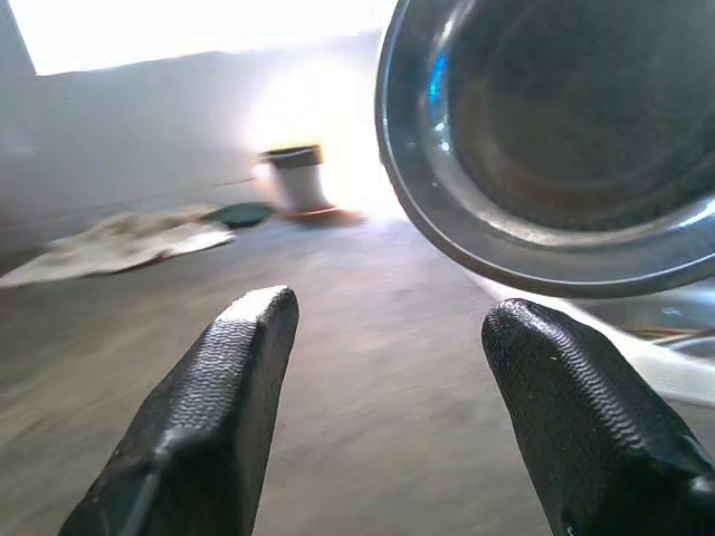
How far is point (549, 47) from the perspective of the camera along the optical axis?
0.184 meters

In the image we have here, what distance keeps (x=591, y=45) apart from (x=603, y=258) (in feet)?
0.271

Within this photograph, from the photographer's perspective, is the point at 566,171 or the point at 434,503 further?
the point at 566,171

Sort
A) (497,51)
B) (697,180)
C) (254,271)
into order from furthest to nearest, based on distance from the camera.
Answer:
(254,271) → (497,51) → (697,180)

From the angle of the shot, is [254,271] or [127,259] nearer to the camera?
[254,271]

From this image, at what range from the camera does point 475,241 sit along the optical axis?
0.184 m

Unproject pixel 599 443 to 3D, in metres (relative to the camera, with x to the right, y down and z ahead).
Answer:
(0.033, 0.024, 0.062)

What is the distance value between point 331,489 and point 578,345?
0.117m

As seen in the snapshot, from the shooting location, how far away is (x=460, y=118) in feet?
0.662

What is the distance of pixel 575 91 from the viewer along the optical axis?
180mm

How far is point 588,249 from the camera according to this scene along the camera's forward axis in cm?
17.9

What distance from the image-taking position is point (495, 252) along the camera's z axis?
0.603 ft

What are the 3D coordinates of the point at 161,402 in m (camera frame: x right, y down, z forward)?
(-0.027, 0.019, 0.063)

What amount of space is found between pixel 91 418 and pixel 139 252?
289mm

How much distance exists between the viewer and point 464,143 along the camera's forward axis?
20.1 cm

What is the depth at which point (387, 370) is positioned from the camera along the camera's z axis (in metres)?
0.219

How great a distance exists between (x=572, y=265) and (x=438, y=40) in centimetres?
11.6

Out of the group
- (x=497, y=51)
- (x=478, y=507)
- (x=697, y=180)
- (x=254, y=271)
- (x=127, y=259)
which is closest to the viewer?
(x=478, y=507)

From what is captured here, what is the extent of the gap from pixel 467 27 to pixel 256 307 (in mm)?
178

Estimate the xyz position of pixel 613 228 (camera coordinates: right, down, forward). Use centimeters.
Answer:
(10.0, -1.5, 18.0)

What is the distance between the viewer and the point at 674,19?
16.1cm

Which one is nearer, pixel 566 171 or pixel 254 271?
pixel 566 171

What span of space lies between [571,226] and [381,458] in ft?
0.394
